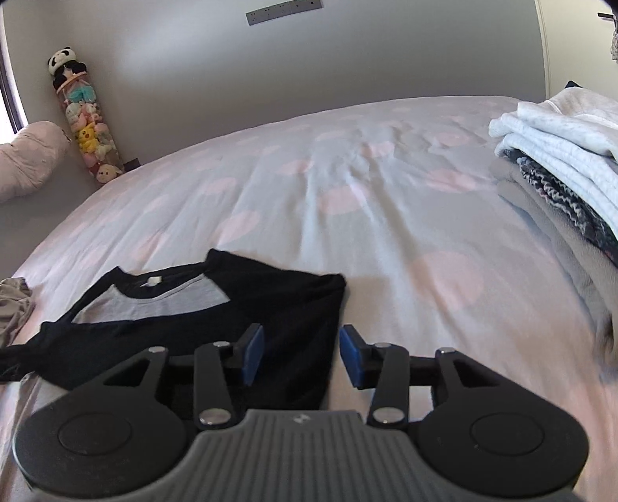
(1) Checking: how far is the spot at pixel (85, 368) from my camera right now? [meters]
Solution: 0.219
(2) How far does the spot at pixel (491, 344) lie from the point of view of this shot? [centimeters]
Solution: 17.5
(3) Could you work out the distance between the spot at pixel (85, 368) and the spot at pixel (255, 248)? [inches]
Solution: 9.3
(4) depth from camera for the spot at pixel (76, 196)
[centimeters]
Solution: 158.1
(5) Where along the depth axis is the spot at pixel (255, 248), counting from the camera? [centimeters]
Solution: 33.8
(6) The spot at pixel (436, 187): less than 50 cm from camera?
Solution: yes
